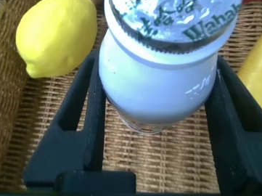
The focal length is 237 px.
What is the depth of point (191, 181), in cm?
20.1
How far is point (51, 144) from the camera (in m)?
0.085
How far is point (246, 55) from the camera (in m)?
0.228
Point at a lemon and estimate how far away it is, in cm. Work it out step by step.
Position in the image: (56, 33)
Endpoints: (15, 40), (96, 30)
Size in pixels = sqrt((96 - 15)^2 + (40 - 30)^2) = 82 px
Real size: about 7.0 cm
Depth = focal length * real size / size in pixels = 237 * 7.0 / 82 = 20.2 cm
